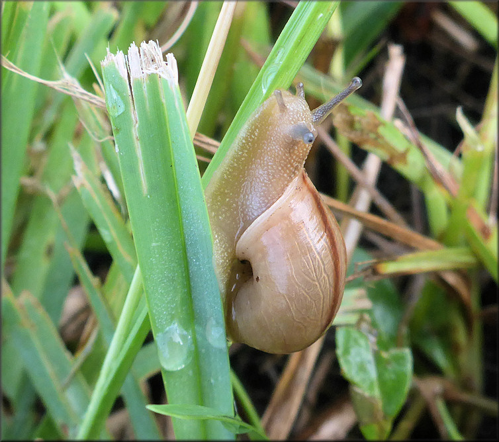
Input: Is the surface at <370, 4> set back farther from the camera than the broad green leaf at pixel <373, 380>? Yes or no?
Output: yes
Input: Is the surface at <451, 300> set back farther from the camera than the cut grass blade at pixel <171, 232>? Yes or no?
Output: yes
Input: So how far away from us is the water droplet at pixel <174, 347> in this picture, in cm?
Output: 5.5 cm
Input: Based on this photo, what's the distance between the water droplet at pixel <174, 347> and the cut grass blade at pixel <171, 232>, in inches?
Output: 0.3 in
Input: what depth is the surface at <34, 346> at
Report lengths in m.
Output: 0.074 m
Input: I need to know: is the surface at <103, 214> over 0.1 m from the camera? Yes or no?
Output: no
